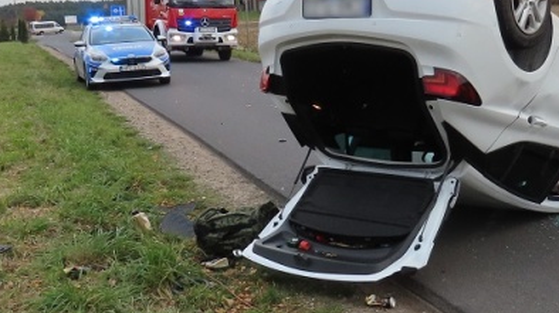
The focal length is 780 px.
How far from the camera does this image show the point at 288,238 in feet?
17.0

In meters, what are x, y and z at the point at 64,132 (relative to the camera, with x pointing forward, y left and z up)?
(11.11, 2.91, 0.35)

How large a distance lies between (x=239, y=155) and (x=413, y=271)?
199 inches

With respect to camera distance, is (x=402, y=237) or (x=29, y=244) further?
(x=29, y=244)

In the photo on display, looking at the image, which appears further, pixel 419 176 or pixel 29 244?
pixel 29 244

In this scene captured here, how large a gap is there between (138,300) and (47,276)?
32.6 inches

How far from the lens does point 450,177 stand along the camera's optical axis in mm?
4906

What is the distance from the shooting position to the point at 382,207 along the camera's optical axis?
5.04 metres

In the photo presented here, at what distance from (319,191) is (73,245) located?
1823 mm

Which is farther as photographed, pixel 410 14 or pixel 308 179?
pixel 308 179

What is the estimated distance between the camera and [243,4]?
28385 mm

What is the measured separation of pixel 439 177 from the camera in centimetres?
498

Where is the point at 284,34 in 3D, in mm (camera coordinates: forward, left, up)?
(5028, -39, 794)

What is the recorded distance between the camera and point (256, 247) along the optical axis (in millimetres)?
5094

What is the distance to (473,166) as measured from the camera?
4915 mm

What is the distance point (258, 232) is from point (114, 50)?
1374 cm

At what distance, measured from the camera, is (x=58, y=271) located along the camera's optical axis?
209 inches

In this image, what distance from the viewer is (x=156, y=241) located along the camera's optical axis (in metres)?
5.62

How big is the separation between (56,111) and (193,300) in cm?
955

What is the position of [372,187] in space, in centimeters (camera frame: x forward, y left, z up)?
(524, -64, -21)

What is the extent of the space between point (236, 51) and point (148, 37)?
8.53m
